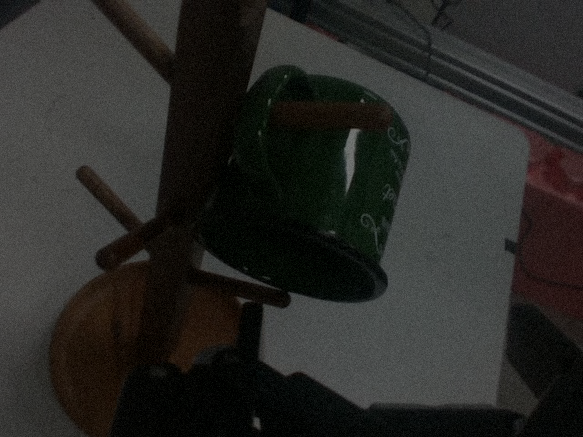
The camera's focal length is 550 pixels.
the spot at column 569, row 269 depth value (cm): 130.5
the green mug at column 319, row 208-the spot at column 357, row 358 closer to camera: green mug at column 319, row 208
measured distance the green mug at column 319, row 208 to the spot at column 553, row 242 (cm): 117.6
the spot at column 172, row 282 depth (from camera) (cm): 32.0
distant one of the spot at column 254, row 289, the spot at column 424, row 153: spot at column 424, row 153
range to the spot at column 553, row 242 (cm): 124.6
